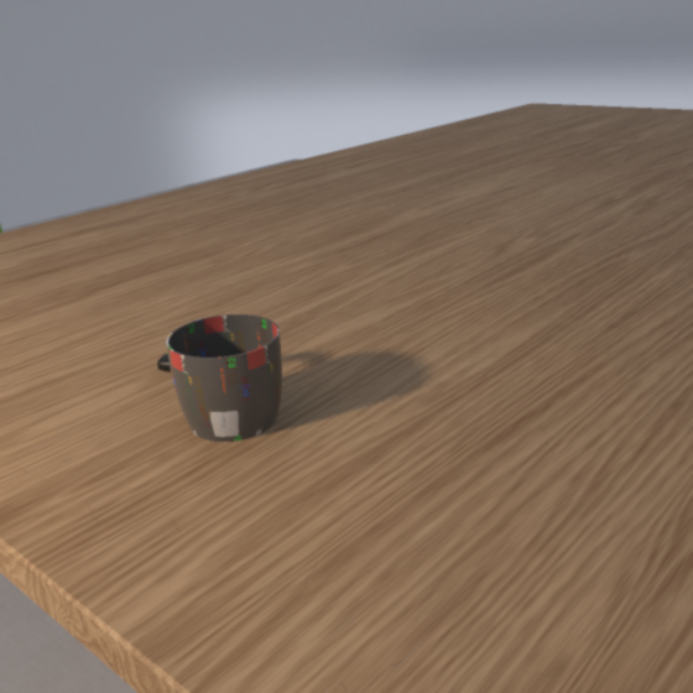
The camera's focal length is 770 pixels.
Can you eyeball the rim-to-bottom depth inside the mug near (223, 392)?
0.06 meters
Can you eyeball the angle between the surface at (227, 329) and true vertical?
1°
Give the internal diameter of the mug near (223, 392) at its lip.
0.07 meters
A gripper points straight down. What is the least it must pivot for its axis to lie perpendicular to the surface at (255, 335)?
89°
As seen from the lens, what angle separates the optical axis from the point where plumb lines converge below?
66°
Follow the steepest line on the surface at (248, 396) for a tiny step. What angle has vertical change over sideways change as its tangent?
86°
